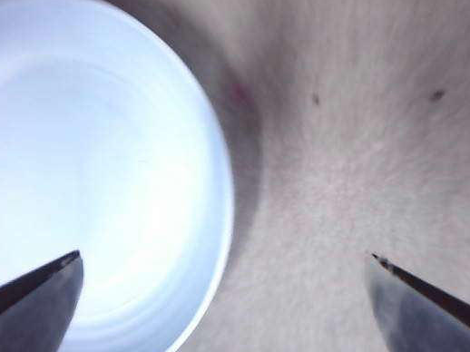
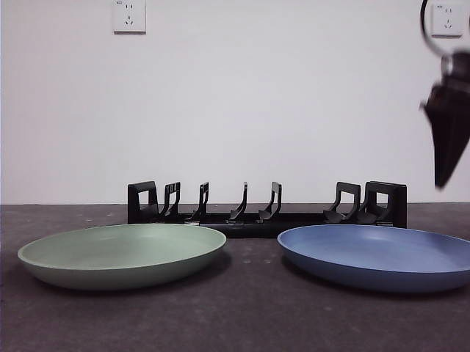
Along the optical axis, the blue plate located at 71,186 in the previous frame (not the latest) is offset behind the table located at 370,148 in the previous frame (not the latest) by 3.0cm.
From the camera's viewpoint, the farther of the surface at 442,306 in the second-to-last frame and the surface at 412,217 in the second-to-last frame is the surface at 412,217 in the second-to-last frame.
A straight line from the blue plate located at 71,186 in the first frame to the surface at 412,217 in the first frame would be 17.7cm long.
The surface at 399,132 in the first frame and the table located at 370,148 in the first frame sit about 1.5cm from each other.
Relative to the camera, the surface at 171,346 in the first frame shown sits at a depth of 21.6cm.
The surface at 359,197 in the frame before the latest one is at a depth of 19.7cm.
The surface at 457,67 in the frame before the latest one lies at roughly 18.5cm from the camera.
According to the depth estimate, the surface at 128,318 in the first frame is 22.4cm from the camera.
